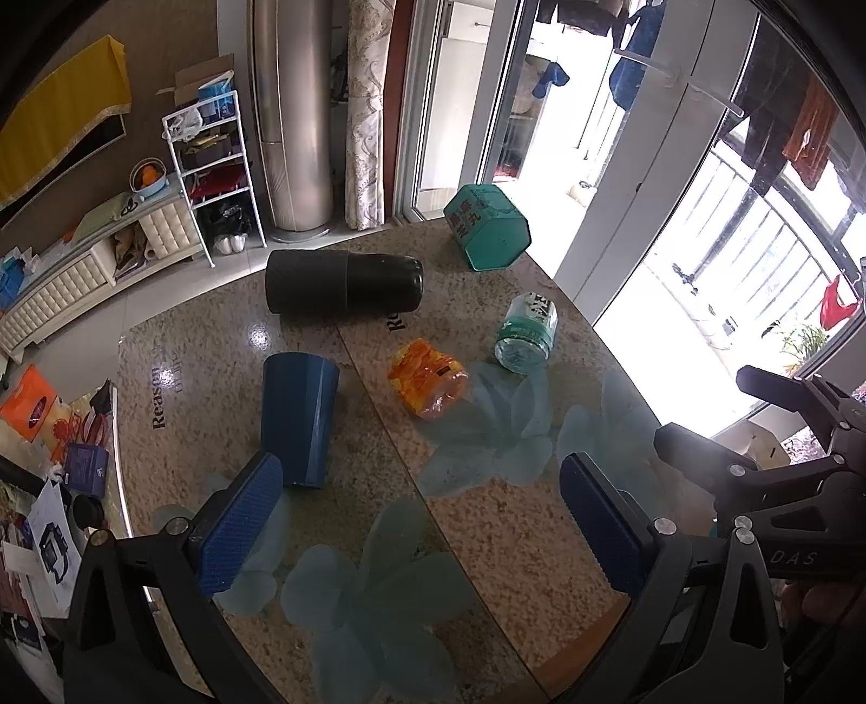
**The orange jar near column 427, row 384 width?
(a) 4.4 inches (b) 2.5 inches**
b

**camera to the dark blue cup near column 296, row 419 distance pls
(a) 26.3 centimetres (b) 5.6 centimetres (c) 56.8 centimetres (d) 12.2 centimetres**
a

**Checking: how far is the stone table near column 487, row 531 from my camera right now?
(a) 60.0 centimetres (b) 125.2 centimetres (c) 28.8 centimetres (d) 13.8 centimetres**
c

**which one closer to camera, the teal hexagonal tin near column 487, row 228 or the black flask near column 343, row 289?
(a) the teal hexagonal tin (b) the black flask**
b

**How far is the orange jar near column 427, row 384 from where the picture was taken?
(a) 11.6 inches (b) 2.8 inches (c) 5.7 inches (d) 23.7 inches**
a

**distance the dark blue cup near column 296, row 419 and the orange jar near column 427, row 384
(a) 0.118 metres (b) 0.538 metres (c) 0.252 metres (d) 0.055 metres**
a

